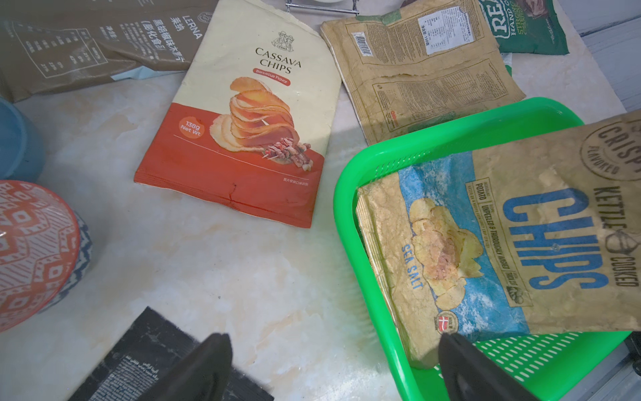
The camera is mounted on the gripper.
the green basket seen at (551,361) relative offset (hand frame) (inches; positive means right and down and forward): [9, 5, 3]
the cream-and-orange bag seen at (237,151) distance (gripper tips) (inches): 9
